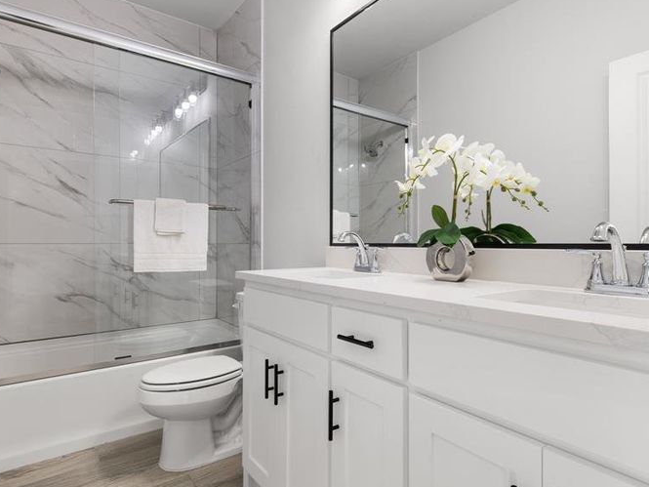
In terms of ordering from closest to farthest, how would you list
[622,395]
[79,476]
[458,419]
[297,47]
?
[622,395] → [458,419] → [79,476] → [297,47]

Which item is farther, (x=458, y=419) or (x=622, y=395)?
(x=458, y=419)

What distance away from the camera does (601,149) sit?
1.01m

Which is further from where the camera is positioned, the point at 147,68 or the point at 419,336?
the point at 147,68

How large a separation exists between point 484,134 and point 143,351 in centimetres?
202

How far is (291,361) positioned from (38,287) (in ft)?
5.86

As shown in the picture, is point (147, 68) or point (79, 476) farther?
point (147, 68)

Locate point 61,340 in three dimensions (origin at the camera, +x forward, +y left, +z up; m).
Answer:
(2.30, 1.41, -0.52)

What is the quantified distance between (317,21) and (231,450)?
208cm

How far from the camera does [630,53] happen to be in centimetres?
95

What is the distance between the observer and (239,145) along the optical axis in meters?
2.57

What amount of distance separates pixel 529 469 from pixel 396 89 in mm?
1356

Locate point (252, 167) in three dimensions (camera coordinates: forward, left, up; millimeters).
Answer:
(2508, 433, 463)

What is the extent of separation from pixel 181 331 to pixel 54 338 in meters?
0.64

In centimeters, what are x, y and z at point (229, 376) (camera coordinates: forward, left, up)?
(184, 41, -59)

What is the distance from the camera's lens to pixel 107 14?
8.80 ft

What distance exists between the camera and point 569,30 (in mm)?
1077

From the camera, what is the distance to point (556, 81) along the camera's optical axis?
3.62ft

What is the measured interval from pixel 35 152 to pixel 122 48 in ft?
2.54

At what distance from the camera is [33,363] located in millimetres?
2220

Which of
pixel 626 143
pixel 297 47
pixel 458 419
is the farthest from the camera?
pixel 297 47

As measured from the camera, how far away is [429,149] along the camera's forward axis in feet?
4.61

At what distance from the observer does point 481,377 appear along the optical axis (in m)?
0.73
